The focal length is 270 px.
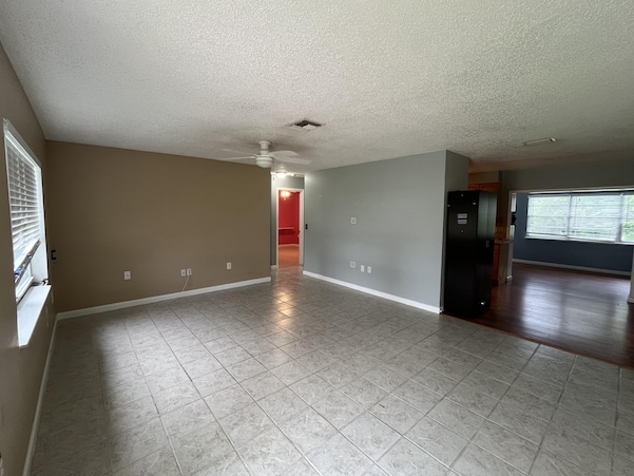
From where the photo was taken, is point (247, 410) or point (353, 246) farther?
point (353, 246)

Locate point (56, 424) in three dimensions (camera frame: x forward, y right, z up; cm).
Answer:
(188, -181, -129)

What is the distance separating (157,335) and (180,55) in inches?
117

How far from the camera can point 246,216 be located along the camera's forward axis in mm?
5330

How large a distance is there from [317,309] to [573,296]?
493 centimetres

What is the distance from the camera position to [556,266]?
8.03 metres

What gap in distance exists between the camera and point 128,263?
409 cm

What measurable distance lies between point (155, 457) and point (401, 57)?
2805 millimetres

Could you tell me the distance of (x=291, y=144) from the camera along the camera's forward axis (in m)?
3.62

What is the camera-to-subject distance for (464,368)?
2.68 m

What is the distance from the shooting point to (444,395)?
2.29 meters

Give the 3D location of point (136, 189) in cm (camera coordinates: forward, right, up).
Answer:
(408, -277, 75)

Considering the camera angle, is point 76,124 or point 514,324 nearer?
point 76,124

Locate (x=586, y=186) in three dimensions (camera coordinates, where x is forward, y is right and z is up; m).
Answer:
(5.24, 5.06, 0.98)

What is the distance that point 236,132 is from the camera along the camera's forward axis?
3.08 meters

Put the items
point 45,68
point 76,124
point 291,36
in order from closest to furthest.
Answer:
1. point 291,36
2. point 45,68
3. point 76,124

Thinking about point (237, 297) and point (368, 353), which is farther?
point (237, 297)

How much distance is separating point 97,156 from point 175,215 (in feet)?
4.25

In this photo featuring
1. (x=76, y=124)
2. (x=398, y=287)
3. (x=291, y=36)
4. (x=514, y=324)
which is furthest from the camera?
(x=398, y=287)

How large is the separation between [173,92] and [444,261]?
3.95m

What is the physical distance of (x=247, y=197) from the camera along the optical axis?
5.30m

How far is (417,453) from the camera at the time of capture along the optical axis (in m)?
1.74

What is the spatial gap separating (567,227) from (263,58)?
9.90 metres
